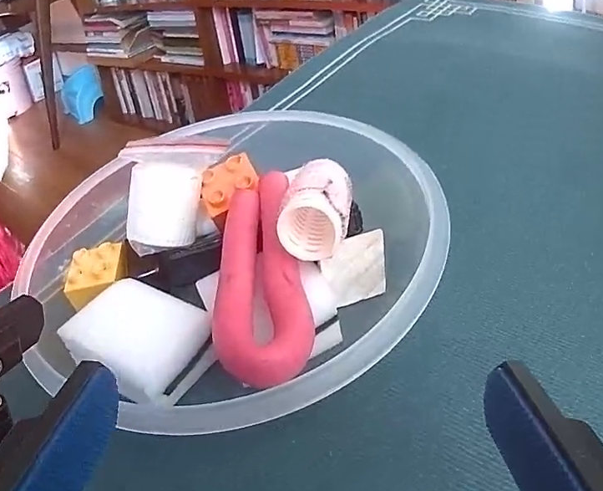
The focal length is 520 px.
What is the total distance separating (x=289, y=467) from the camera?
18.2cm

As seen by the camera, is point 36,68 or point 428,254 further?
point 36,68

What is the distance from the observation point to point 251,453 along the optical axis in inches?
7.43

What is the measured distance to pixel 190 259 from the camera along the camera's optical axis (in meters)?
0.245

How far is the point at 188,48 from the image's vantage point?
170.2cm

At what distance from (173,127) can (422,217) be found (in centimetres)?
195.0

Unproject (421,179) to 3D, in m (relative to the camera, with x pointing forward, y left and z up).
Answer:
(0.248, -0.059, 0.032)

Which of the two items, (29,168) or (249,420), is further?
(29,168)

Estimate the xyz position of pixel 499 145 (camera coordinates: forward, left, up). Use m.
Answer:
(0.321, -0.133, 0.066)

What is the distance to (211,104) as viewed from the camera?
5.917 feet

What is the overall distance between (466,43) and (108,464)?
1.539ft

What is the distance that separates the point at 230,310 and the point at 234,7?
153.9cm

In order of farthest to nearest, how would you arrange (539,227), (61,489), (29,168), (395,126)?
(29,168), (395,126), (539,227), (61,489)

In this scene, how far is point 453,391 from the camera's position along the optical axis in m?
0.196

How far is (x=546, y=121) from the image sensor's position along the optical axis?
337mm

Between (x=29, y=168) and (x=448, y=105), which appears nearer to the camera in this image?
(x=448, y=105)

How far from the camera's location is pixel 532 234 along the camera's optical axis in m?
0.255

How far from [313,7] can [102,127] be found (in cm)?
134.6

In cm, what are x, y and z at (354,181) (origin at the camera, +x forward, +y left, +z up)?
(29.5, -3.1, 3.7)

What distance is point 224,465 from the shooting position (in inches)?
7.32

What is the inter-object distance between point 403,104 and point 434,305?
204 millimetres

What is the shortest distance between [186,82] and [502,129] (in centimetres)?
166.5

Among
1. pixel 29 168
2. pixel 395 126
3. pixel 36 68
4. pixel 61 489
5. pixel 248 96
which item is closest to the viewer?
pixel 61 489
